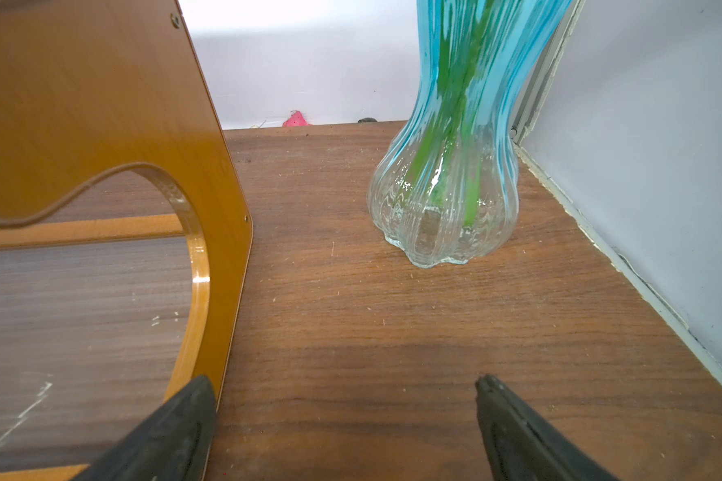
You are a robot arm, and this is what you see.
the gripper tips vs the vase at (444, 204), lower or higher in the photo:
lower
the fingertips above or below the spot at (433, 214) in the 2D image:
below
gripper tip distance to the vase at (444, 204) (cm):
14.0
